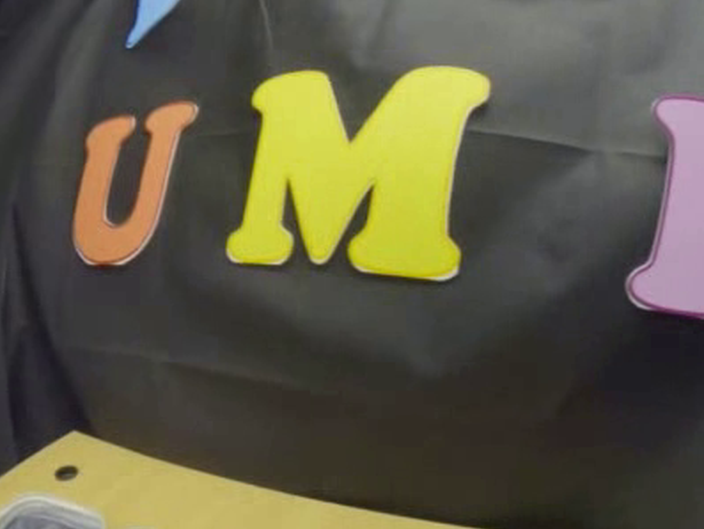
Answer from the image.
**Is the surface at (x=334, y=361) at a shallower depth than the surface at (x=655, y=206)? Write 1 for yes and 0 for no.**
0

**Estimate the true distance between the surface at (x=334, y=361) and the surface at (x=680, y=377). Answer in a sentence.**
The distance of the surface at (x=334, y=361) from the surface at (x=680, y=377) is about 49.3 centimeters.

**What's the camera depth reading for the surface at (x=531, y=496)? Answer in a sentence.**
The range from the camera to the surface at (x=531, y=496) is 75.3 centimeters.

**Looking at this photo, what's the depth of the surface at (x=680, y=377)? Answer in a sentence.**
The camera is separated from the surface at (x=680, y=377) by 70.0 centimeters.

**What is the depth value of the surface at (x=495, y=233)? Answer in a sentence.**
From the viewpoint of this photo, the surface at (x=495, y=233) is 77.6 centimeters away.

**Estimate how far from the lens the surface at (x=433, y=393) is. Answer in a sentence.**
The distance from the camera to the surface at (x=433, y=393) is 79.3 centimeters.

